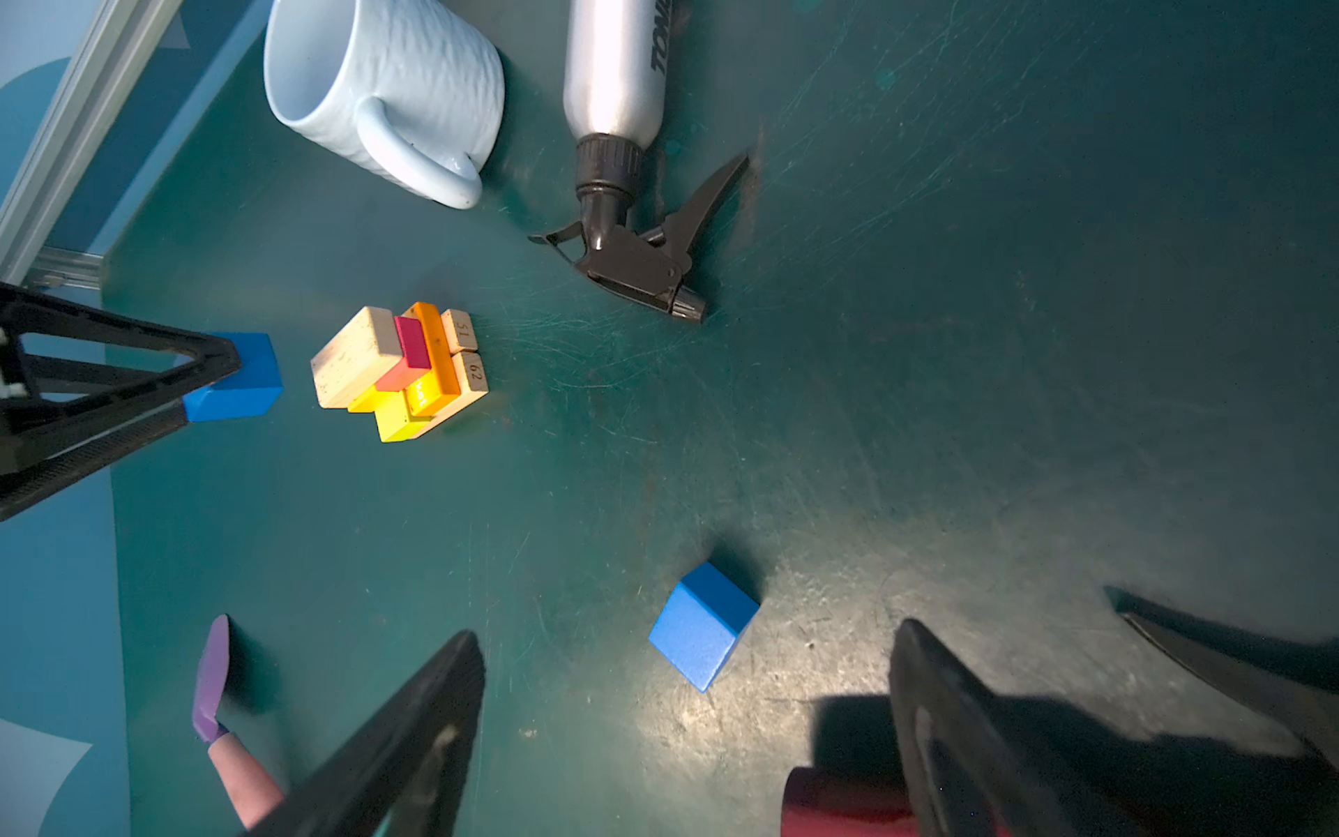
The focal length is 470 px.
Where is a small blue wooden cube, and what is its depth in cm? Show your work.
Position in the image: (708, 612)
Opposite edges: (668, 601), (733, 648)
Size in the image = √((733 − 668)² + (648 − 601)²) = 80 px
Real size ≈ 3.0 cm
Depth = focal length × real size ÷ size in the image = 470 × 3.0 ÷ 80 = 17.6 cm
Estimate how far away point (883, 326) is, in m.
0.19
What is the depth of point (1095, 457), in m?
0.16
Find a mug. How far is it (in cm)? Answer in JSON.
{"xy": [383, 77], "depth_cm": 23.1}
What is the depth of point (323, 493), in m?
0.36
